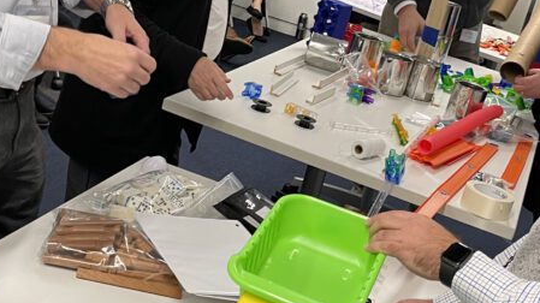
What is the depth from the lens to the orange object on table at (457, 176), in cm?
235.6
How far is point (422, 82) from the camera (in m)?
3.160
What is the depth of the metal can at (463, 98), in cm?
300.0
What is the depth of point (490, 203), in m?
2.201
